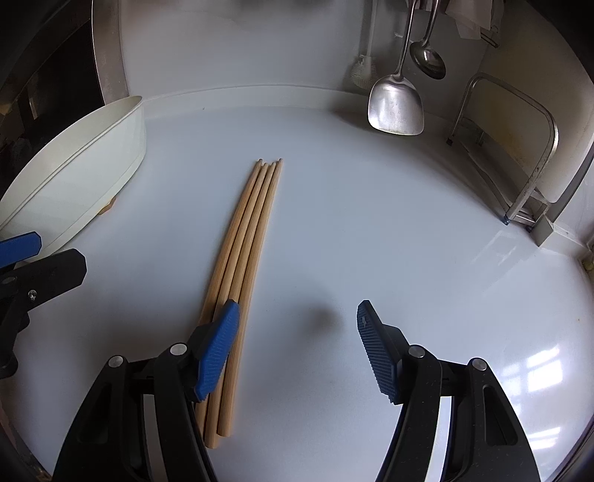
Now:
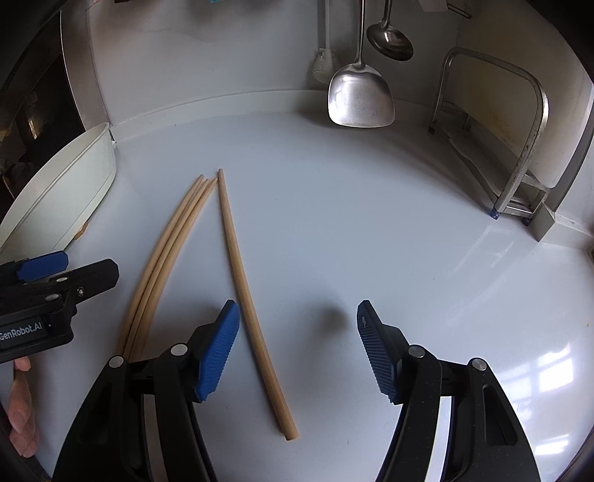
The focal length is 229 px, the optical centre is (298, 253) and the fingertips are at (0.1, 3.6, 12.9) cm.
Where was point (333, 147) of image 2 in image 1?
[363, 148]
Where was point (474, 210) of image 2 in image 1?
[488, 215]
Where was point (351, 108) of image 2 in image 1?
[388, 115]
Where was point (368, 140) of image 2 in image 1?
[398, 145]
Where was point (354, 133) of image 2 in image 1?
[386, 137]
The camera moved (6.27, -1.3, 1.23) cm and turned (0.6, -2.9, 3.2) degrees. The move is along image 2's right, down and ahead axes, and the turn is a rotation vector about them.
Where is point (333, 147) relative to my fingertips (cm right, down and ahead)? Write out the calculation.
Match in image 1: (363, 148)
Lens distortion: too large to triangulate
Depth ~ 25.0 cm
Right of the camera ~ 4.2 cm
Down from the camera ~ -12.7 cm
Offset = (right, down, depth) - fingertips = (4.2, -12.7, 25.0) - (0.1, 3.6, 12.9) = (4.1, -16.3, 12.1) cm
Is that point where the fingertips would close? no
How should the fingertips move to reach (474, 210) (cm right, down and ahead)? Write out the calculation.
Match in image 1: (488, 215)
Lens distortion: too large to triangulate
Depth ~ 18.5 cm
Right of the camera ~ 18.5 cm
Down from the camera ~ -4.5 cm
Offset = (right, down, depth) - fingertips = (18.5, -4.5, 18.5) - (0.1, 3.6, 12.9) = (18.4, -8.1, 5.6) cm
Is that point where the fingertips would close? no
